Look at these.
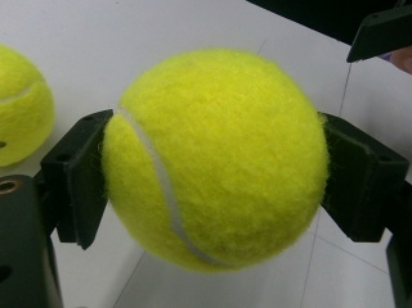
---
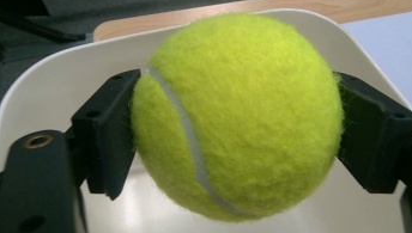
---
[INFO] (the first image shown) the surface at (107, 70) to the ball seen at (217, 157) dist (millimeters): 187
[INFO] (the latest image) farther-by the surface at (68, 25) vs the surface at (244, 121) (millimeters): 1166
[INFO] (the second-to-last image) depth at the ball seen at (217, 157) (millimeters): 72
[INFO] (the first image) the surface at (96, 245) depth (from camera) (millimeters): 148
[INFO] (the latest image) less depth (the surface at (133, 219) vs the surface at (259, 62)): surface at (259, 62)
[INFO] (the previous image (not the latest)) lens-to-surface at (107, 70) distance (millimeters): 223
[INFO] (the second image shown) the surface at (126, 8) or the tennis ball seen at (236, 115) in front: tennis ball seen at (236, 115)
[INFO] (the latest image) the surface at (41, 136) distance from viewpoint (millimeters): 75
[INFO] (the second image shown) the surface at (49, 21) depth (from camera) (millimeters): 1241
